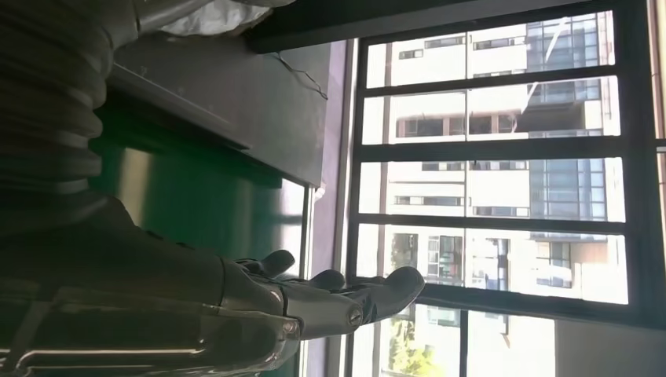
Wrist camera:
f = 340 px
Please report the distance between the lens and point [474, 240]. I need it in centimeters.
Seen from the camera, point [474, 240] lies at a depth of 205.1 centimeters.

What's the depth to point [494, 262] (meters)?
In camera coordinates, point [494, 262] has a depth of 1.992 meters.

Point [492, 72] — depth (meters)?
From the viewpoint of this photo, point [492, 72] is 2.162 meters away.

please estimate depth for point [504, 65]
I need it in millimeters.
Looking through the camera, point [504, 65] is about 2141 millimeters away.

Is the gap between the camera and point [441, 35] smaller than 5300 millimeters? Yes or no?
Yes.

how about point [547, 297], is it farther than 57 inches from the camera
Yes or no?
Yes.

